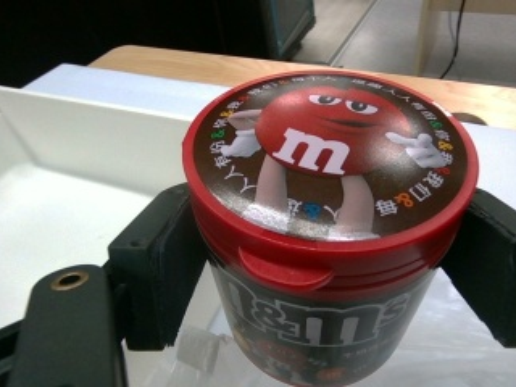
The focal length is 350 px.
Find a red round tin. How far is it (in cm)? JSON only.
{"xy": [331, 160], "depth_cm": 7.1}
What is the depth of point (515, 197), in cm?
25.8
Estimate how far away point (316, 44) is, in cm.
189.2
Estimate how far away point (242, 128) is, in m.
0.078
